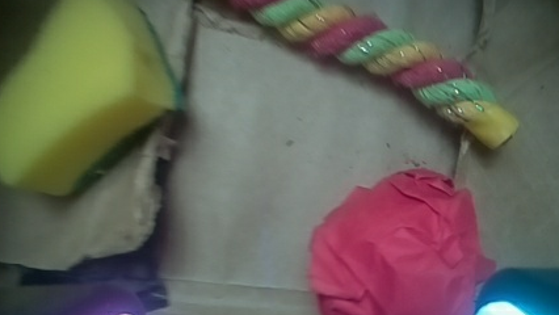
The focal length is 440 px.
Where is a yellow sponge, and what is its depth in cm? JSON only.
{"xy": [75, 89], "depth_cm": 11.7}
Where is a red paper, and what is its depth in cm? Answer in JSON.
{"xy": [396, 256], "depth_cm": 11.6}
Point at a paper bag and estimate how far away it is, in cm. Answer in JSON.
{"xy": [293, 141], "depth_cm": 15.8}
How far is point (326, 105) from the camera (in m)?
0.160
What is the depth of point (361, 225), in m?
0.127
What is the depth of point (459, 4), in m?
0.161
